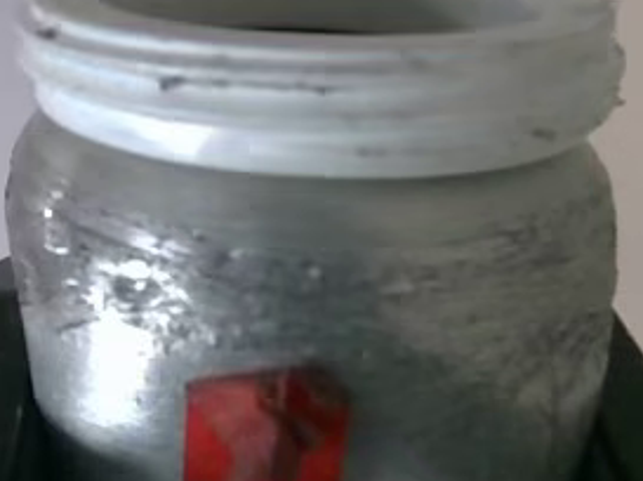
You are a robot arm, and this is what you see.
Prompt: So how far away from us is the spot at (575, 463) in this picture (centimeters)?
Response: Around 7.0cm.

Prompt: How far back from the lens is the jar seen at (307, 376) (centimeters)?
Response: Around 5.8cm.

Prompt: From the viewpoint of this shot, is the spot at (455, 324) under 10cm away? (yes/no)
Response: Yes.

